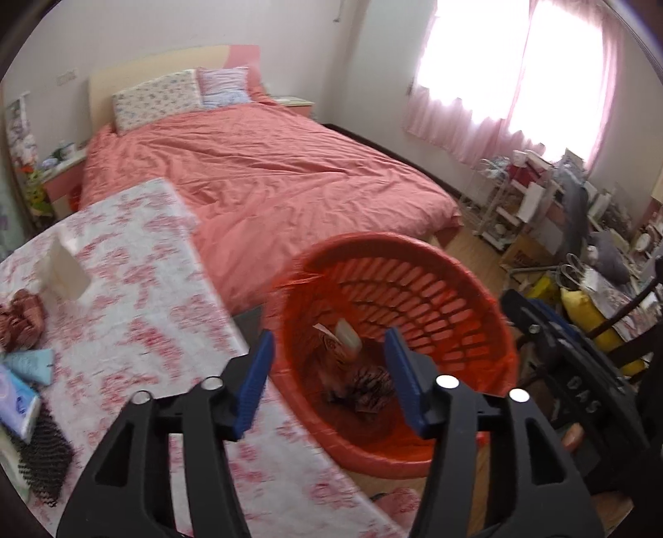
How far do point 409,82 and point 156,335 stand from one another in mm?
2767

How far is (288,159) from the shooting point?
3.290 ft

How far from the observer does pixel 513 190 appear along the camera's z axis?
1473 mm

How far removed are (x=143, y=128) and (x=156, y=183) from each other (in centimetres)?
152.3

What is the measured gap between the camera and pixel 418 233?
0.889 meters

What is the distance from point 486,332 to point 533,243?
1.620 metres

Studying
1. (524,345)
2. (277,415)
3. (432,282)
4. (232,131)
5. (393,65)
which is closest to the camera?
(277,415)

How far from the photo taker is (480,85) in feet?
4.720

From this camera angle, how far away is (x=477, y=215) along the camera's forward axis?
6.343 feet

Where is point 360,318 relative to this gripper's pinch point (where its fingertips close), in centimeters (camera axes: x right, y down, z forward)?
(5.0, 4.5, 29.1)

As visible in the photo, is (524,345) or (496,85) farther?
(496,85)

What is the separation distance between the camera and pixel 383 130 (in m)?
2.428

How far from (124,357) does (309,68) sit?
9.792 ft

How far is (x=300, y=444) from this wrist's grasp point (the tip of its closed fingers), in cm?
8.7

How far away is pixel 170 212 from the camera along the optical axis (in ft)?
0.916

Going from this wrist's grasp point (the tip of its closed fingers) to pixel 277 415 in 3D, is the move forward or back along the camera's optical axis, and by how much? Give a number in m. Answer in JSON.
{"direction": "forward", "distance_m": 0.025}

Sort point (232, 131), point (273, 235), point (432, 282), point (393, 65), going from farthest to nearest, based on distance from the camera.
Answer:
point (393, 65) > point (232, 131) > point (273, 235) > point (432, 282)

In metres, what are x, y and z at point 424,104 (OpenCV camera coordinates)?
(0.882, -1.554, 1.912)

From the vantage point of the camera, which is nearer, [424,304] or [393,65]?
[424,304]

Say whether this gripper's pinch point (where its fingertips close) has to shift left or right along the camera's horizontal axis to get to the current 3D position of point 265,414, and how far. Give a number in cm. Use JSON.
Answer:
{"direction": "left", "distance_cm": 4.5}

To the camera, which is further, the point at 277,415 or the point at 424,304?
the point at 424,304

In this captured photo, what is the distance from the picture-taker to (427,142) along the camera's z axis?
2151 millimetres

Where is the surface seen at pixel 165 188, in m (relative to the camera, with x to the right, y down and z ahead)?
(-0.250, -0.124, 0.314)

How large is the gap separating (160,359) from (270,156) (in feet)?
3.453

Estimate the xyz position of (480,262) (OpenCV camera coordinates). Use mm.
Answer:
(1058, -56, 1578)

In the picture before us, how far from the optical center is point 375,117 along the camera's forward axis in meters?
2.414

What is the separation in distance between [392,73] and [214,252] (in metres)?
2.614
